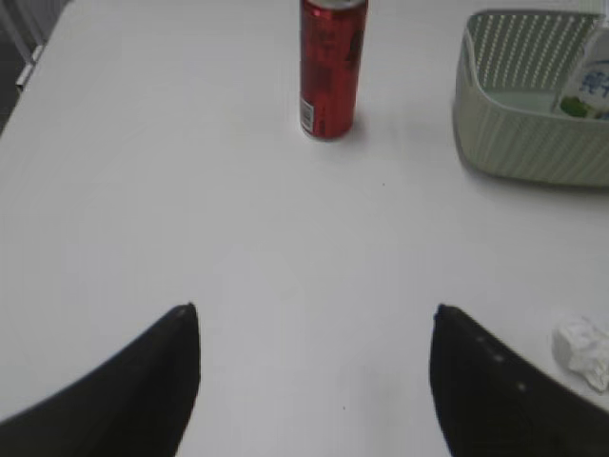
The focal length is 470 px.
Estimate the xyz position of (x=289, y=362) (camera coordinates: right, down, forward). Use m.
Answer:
(-0.013, 0.109, 0.348)

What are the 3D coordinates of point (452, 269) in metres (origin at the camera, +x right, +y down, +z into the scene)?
(0.122, 0.046, 0.394)

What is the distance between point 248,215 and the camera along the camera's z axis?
430mm

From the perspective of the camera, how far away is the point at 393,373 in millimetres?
342

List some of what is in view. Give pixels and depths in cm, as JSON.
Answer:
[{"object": "milk", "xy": [587, 86], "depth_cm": 44.7}]

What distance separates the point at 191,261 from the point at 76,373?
0.118 meters

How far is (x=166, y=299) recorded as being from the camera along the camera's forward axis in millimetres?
380

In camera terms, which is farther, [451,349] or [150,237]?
[150,237]

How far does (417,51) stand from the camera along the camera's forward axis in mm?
575

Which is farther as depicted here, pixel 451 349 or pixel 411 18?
pixel 411 18

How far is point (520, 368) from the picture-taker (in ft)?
0.284

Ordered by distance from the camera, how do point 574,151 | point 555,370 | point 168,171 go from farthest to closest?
point 168,171 > point 574,151 > point 555,370

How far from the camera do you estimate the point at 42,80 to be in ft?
1.807

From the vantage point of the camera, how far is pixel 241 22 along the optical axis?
0.618 meters

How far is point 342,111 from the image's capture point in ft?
1.508

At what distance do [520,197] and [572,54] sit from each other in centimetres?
17.8

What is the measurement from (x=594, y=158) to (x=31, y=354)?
1.575 ft

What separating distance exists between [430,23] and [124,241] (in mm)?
465
